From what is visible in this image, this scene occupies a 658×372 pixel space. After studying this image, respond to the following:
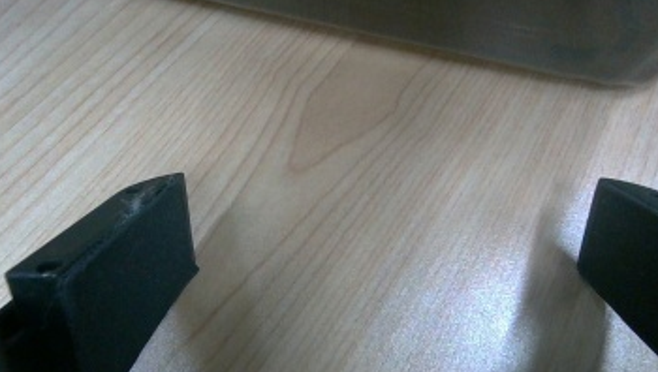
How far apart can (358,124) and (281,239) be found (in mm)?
38

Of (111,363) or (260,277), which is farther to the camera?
(260,277)

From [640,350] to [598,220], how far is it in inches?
1.29

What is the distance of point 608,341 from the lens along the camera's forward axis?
87 millimetres

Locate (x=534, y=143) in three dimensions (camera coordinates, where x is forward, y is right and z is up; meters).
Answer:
(0.107, 0.055, 0.011)

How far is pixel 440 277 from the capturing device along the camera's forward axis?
94 millimetres

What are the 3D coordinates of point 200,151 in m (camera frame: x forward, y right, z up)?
(0.111, -0.034, 0.009)

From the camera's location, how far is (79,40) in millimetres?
129

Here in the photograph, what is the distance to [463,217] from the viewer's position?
0.099 metres

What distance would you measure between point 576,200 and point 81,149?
0.131m

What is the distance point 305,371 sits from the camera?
3.44 inches

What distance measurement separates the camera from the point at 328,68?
11.9 cm

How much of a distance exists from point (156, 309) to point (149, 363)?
2.3cm

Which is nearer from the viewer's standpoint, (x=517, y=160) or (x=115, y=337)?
(x=115, y=337)

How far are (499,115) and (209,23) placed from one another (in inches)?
3.66

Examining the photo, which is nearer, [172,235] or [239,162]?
[172,235]

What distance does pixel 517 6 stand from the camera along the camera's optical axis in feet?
0.320

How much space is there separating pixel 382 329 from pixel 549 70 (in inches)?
3.39

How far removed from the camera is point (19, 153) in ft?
0.370

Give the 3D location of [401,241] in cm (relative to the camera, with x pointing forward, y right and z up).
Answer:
(9.8, 1.8, -1.3)

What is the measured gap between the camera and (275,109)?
115 mm

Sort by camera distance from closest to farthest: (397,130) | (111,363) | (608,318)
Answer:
(111,363) → (608,318) → (397,130)

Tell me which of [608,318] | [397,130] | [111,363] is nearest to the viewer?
[111,363]
